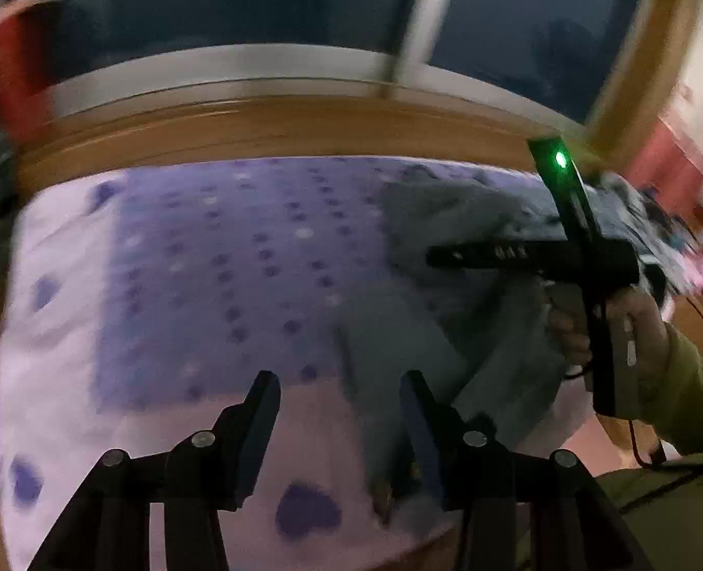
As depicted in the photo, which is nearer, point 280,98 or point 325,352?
point 325,352

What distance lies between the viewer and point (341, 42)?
1.181 feet

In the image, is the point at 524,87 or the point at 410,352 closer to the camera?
the point at 410,352

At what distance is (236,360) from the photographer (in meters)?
0.20

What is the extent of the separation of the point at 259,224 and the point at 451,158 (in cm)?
32.6

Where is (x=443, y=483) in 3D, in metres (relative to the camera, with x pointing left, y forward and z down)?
(-0.023, 0.066, 0.049)

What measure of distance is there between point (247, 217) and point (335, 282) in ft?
0.34

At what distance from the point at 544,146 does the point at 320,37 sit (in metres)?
0.35

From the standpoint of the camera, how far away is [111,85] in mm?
265

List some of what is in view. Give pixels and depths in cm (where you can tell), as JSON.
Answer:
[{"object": "purple polka-dot panel", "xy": [238, 269], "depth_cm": 24.2}, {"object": "bed", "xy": [58, 310]}]

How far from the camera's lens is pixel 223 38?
29.6 cm

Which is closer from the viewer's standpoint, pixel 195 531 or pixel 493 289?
pixel 195 531

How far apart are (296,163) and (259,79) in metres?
0.15

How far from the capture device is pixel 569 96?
54.0 centimetres

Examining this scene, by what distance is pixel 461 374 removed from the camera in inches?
8.92

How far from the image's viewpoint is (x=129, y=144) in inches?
9.81

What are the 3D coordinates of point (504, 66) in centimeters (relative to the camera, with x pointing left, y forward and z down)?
(-29.3, 44.5, -41.7)

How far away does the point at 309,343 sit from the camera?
22.0 centimetres
